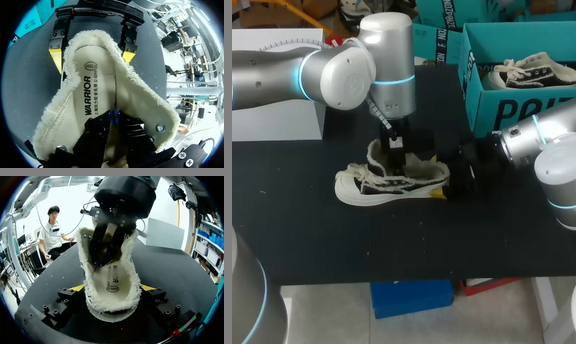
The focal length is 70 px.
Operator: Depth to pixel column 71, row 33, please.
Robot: 9.5 cm.
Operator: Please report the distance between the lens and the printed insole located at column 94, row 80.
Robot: 9.0 cm.
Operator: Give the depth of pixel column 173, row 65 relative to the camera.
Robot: 176.7 cm.
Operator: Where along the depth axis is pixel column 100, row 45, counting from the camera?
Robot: 8.8 cm.
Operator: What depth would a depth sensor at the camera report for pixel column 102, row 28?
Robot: 11.9 cm.
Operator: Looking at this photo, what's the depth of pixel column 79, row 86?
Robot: 8.2 cm.
